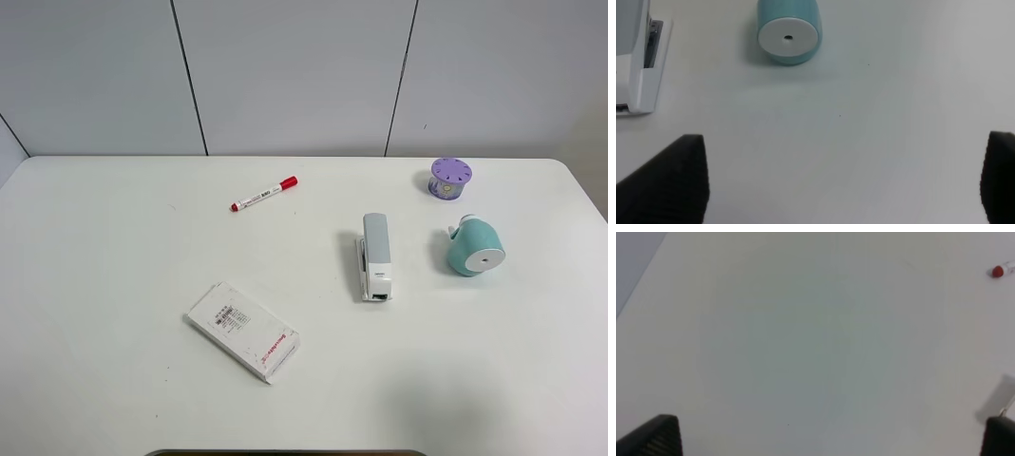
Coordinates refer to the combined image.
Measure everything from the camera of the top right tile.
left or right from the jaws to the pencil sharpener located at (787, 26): left
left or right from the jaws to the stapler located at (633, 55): left
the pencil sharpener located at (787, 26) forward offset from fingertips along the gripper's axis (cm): 27.8
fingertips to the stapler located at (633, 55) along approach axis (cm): 26.8
